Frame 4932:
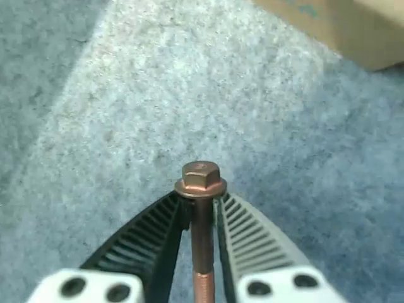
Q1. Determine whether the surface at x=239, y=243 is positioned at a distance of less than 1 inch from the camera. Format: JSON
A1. {"answer": false}

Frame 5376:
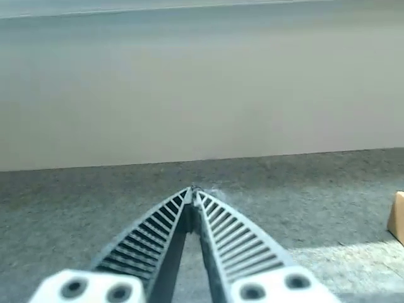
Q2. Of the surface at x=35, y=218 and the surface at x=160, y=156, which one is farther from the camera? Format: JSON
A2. {"answer": "surface at x=160, y=156"}

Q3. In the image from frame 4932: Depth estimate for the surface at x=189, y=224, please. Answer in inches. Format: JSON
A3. {"answer_in": 4.6}

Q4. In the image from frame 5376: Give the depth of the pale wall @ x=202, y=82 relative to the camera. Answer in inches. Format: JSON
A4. {"answer_in": 17.7}

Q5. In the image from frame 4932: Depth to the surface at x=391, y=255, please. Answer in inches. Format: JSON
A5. {"answer_in": 5.5}

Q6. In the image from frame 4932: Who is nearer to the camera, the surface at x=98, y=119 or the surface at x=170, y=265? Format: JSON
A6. {"answer": "surface at x=170, y=265"}

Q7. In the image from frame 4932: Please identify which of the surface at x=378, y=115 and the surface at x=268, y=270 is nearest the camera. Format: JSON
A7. {"answer": "surface at x=268, y=270"}

